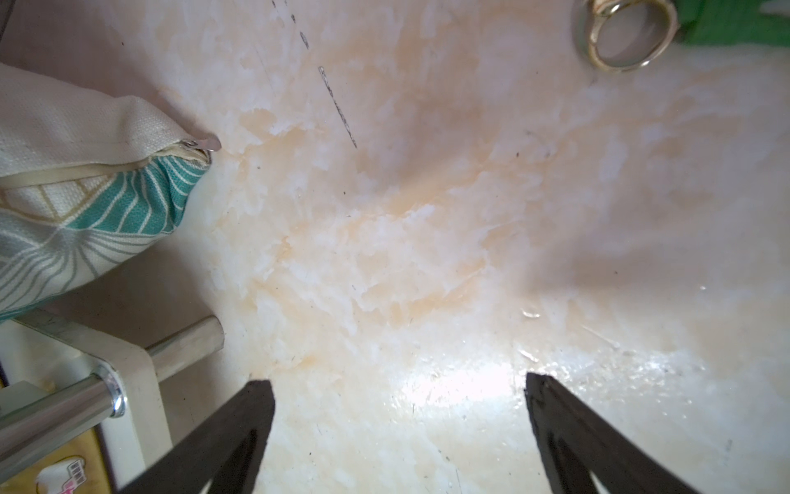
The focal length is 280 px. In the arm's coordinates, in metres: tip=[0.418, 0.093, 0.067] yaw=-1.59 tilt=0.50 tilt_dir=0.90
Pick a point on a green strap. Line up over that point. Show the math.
Green strap: pixel (714, 21)
Spot straight below the gripper: (441, 328)
Error right in the picture ≈ 0.083 m
Error up in the picture ≈ 0.115 m
Picture right, in the arm's axes = (cos(yaw), sin(yaw)) = (cos(-1.59), sin(-1.59)) = (-0.019, -1.000)
Picture up, in the arm's axes = (-sin(yaw), cos(yaw)) = (1.000, -0.019)
Move = error right * picture right + error up * picture up = 0.083 * (-0.019, -1.000) + 0.115 * (1.000, -0.019) = (0.113, -0.085) m
New position = tip + move = (0.418, 0.093) + (0.113, -0.085) = (0.531, 0.008) m
Distance to move = sqrt(0.113^2 + (-0.085)^2) = 0.141 m
Lined up before the move (within 0.02 m)? 0.141 >= 0.02, so no
